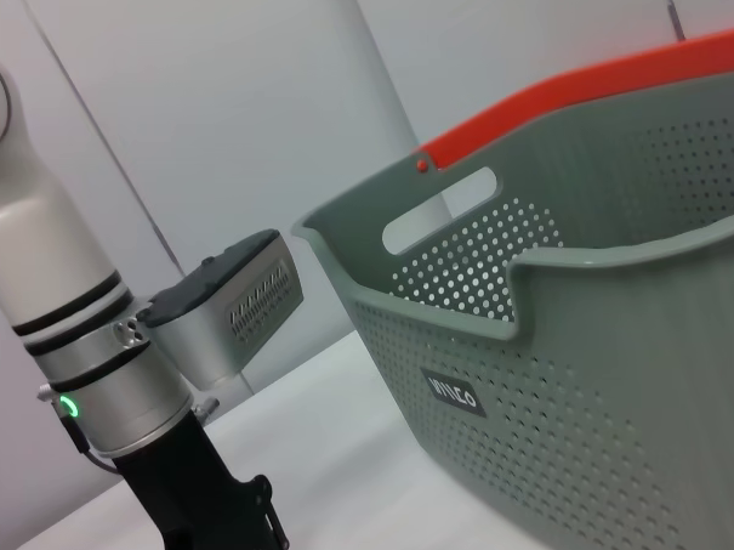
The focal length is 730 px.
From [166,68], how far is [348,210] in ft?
1.062

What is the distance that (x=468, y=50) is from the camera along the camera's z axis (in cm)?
67.1

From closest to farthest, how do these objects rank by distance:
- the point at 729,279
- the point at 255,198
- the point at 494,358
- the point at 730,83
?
1. the point at 729,279
2. the point at 494,358
3. the point at 730,83
4. the point at 255,198

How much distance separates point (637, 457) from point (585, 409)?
0.025 metres

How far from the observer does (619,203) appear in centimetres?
57.7

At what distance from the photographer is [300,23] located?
0.781 m

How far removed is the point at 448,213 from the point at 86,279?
0.560m

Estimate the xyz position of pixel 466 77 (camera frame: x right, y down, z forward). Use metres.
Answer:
(0.094, -0.186, 0.692)

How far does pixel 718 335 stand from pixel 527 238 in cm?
37.8

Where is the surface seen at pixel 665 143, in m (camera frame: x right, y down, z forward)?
(0.210, -0.092, 0.517)

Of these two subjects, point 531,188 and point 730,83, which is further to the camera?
point 531,188

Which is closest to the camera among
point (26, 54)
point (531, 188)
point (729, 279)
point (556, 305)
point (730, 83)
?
point (729, 279)

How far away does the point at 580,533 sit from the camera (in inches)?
13.75

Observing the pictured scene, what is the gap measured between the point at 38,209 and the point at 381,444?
1.077 ft

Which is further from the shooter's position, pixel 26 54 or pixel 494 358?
pixel 26 54

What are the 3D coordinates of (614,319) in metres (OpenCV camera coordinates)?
(0.082, 0.015, 0.242)

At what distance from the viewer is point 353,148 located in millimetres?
828

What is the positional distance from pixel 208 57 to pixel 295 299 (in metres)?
0.420

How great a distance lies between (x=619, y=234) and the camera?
1.936 feet

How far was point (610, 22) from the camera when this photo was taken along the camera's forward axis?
1.724ft

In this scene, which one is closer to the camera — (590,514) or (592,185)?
(590,514)

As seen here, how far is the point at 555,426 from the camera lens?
31.2cm

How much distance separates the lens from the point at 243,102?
78.0 cm
